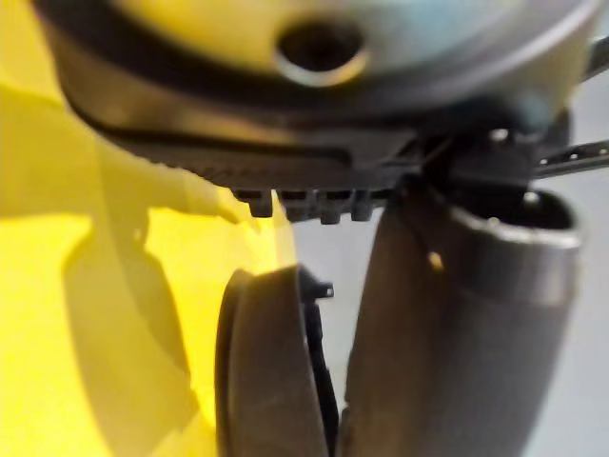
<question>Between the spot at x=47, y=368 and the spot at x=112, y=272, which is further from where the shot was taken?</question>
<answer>The spot at x=112, y=272 is deeper.</answer>
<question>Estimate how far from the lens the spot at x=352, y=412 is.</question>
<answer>The camera is 3.1 inches from the spot at x=352, y=412.</answer>
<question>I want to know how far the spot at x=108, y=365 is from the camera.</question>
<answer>Roughly 3.3 inches.</answer>
